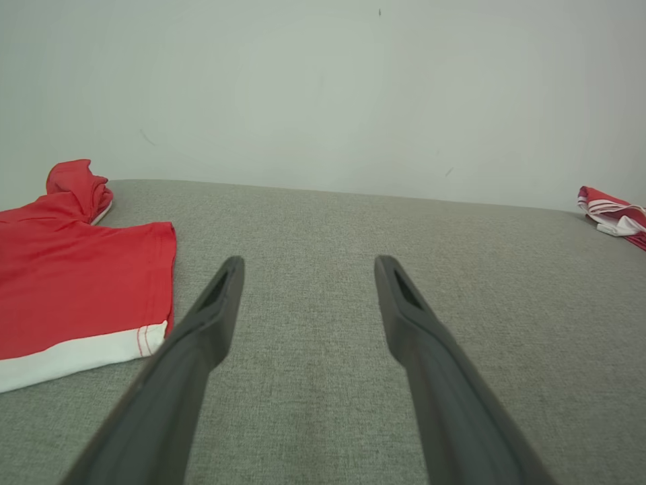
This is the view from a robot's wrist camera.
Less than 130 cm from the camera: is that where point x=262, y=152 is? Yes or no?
Yes.
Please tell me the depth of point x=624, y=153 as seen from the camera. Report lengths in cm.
60.8
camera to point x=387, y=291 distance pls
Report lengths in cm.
9.0
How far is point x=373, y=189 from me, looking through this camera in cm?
62.1
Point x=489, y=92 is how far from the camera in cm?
54.6
